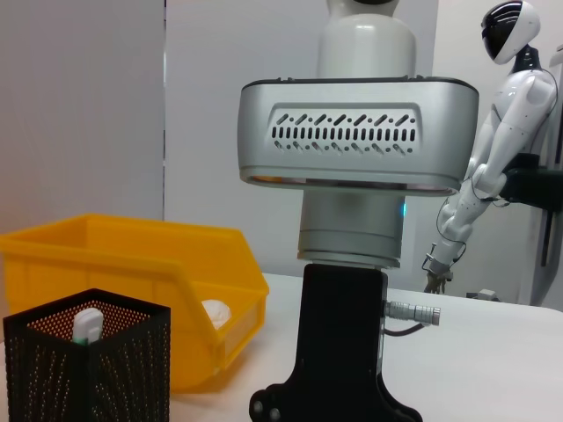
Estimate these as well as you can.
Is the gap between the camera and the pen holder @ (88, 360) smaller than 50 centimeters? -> yes
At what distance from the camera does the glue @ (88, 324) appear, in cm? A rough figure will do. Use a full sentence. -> Looking through the camera, the glue @ (88, 324) is about 29 centimeters away.
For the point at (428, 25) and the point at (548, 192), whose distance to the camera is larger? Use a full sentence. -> For the point at (428, 25) versus the point at (548, 192), the deeper object is the point at (548, 192).
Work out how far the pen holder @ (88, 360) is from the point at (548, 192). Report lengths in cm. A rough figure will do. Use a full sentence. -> The distance of the pen holder @ (88, 360) from the point at (548, 192) is about 190 centimeters.
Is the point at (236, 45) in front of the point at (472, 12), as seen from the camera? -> yes
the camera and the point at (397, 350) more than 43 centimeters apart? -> yes
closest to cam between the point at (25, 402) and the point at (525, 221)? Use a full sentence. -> The nearer to the camera, of the point at (25, 402) and the point at (525, 221), is the point at (25, 402).
